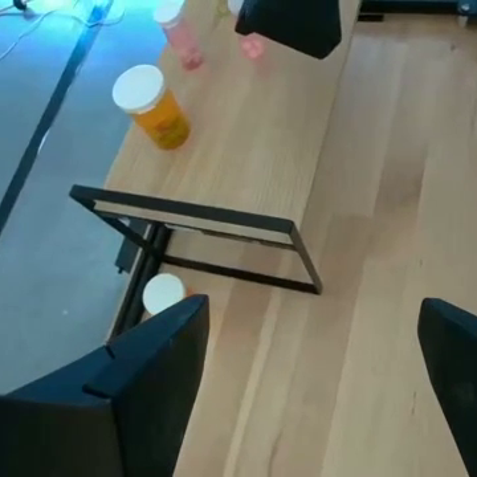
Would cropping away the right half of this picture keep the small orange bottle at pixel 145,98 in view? yes
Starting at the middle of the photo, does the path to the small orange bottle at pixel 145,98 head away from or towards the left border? towards
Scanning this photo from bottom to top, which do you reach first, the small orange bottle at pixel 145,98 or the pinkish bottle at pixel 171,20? the small orange bottle
